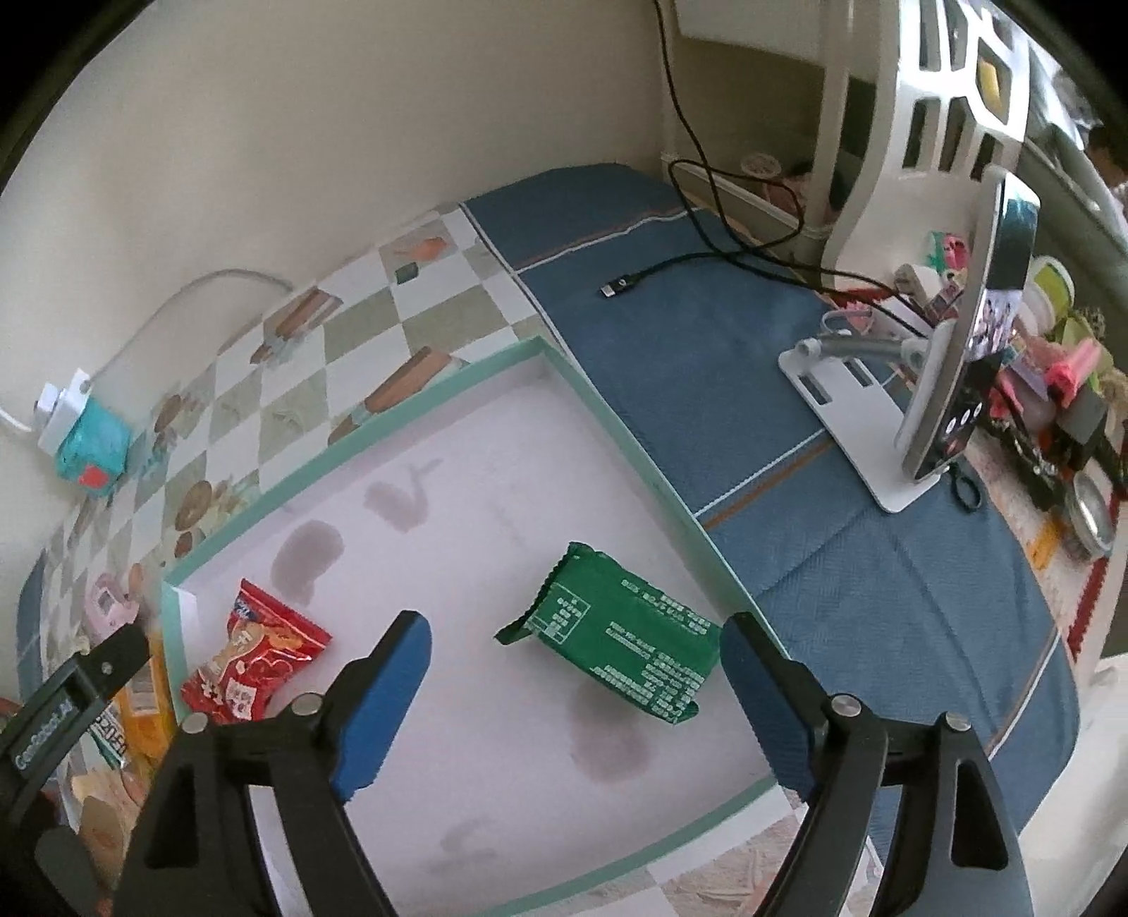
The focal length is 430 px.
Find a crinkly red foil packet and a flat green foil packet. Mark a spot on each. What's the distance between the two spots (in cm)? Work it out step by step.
Crinkly red foil packet: pixel (258, 660), depth ~ 15.3 cm
Flat green foil packet: pixel (624, 646), depth ~ 14.8 cm
Difference across the image ~ 16.7 cm
Depth difference = 15.3 - 14.8 = 0.5 cm
Total distance = sqrt(difference across the image**2 + depth difference**2) = sqrt(16.7**2 + 0.5**2) = 16.7 cm
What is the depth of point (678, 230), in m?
0.30
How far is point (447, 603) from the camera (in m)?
0.19
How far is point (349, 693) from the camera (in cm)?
7.3
